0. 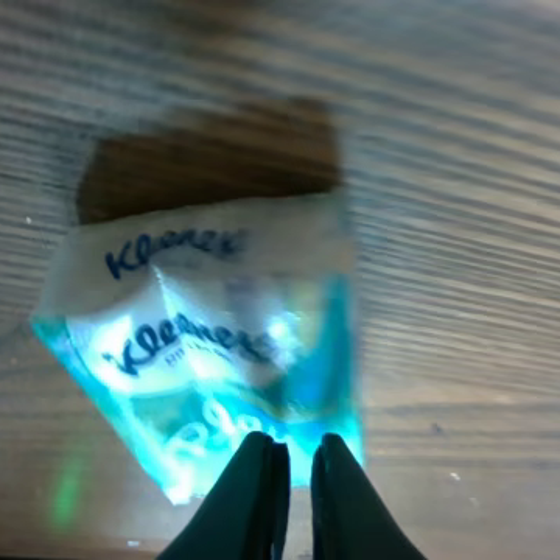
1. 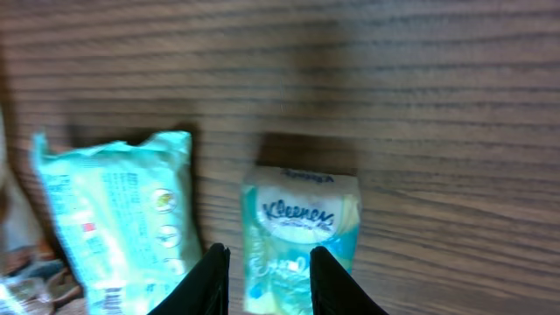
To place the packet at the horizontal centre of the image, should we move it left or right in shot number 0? right
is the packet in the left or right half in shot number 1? left
